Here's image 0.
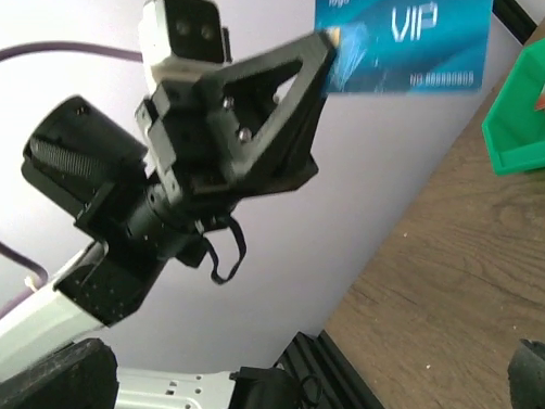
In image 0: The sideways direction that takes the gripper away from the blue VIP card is left.
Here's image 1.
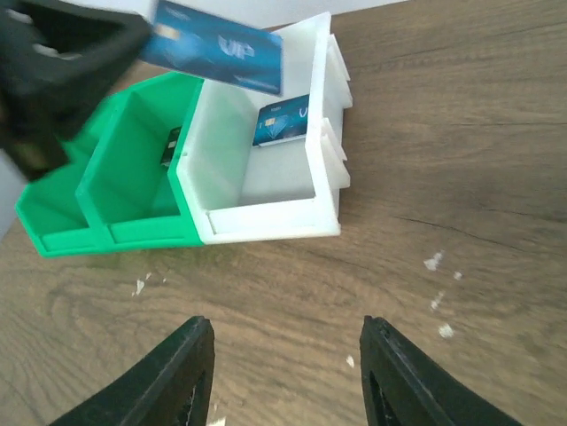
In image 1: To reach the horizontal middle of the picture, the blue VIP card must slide right.
